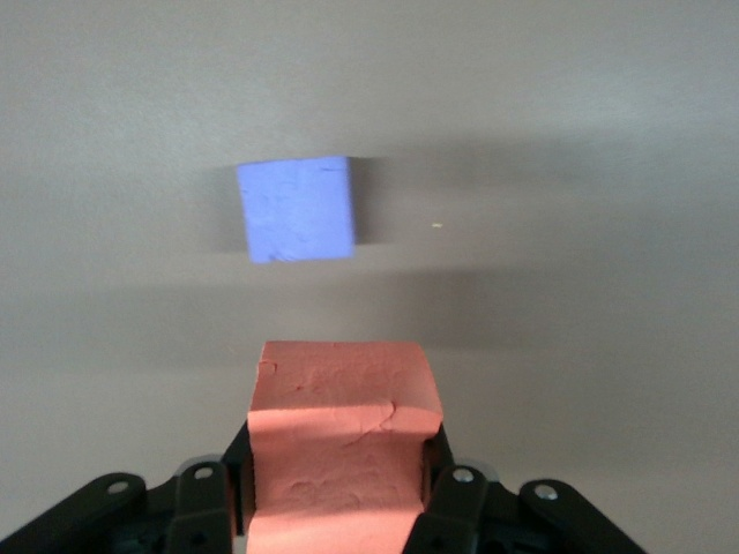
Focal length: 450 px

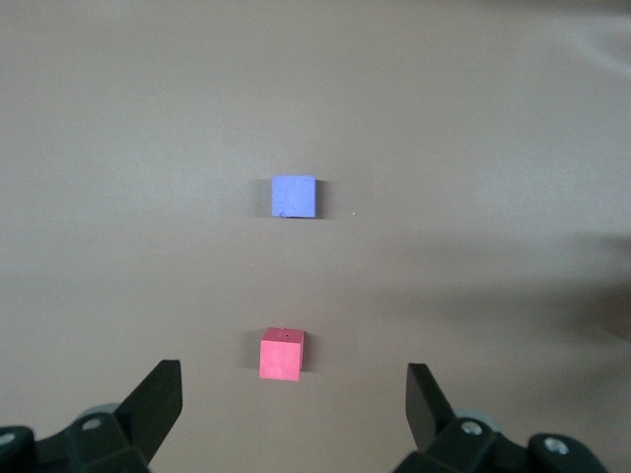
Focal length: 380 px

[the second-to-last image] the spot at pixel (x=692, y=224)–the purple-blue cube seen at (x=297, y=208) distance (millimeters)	284
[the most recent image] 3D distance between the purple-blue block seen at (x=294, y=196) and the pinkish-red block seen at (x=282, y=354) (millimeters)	233
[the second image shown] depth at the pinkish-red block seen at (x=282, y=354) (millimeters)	566
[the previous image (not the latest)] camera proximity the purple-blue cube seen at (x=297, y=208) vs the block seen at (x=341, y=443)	block
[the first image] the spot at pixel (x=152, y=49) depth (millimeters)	283
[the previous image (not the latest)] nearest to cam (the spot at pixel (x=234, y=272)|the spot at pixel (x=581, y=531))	spot at pixel (x=581, y=531)
